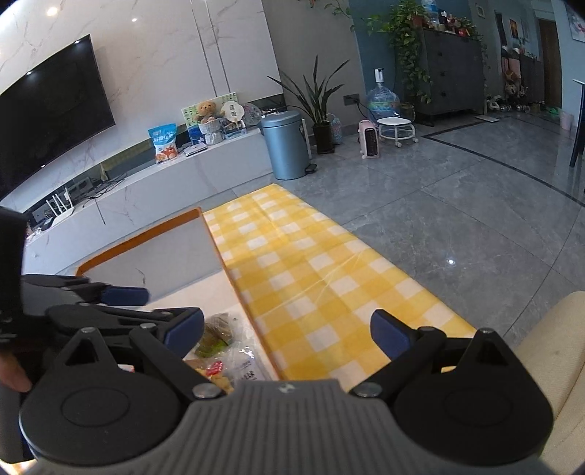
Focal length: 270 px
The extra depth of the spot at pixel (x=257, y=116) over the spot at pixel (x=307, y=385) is 65.4 inches.
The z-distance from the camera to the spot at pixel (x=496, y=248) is 33.3 inches.
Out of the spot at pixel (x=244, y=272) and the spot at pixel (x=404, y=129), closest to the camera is the spot at pixel (x=244, y=272).
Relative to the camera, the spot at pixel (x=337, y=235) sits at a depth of 17.3 inches.
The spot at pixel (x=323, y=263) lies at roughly 15.4 inches from the camera.
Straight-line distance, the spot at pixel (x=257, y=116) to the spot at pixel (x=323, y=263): 64.4 inches.
